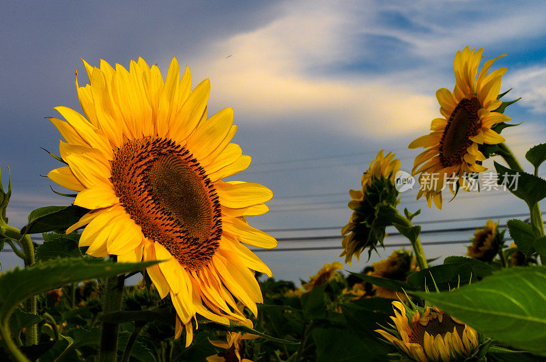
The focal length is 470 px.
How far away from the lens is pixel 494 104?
201 centimetres

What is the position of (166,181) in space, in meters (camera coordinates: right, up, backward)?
(-0.22, 0.00, -0.97)

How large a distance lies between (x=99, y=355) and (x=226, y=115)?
56cm

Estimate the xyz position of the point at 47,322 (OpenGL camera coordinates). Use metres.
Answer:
(-0.82, -0.51, -1.70)

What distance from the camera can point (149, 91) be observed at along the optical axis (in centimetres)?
94

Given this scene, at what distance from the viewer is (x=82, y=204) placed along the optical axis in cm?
71

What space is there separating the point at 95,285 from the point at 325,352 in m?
1.89

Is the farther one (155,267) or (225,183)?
(225,183)

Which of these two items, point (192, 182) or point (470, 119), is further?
point (470, 119)

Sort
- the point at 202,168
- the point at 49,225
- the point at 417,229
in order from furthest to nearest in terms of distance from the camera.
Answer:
the point at 417,229 > the point at 202,168 > the point at 49,225

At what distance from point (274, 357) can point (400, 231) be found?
2.38 ft

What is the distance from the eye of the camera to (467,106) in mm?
2248

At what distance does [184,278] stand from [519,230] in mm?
1347

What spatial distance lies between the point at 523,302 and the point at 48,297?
2401mm

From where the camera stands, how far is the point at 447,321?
2.90 ft

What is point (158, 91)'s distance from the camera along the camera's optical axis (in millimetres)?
948

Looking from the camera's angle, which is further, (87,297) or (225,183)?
(87,297)

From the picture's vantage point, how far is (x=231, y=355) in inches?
46.3

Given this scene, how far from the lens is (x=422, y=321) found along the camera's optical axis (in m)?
0.87

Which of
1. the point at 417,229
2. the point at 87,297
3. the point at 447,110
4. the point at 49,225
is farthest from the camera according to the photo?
the point at 87,297

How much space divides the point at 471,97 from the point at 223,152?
163cm

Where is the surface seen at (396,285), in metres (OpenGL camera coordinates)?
(0.31, -0.27, -1.20)

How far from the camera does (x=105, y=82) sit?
33.4 inches
